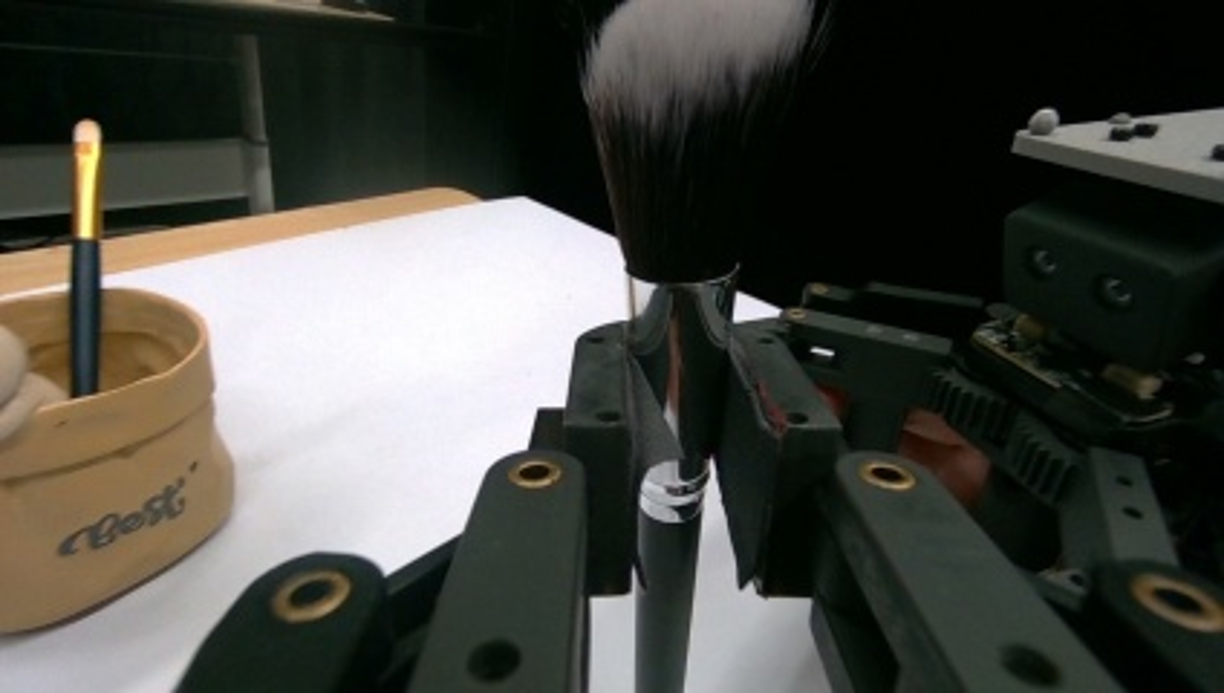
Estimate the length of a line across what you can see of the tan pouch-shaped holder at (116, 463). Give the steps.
Physical size ≈ 9.9 cm
Edge pixels: (116, 290), (116, 593)
Apparent size = 593 - 290 = 303 px
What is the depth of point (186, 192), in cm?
152.9
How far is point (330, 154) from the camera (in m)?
1.975
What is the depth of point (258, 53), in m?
1.464
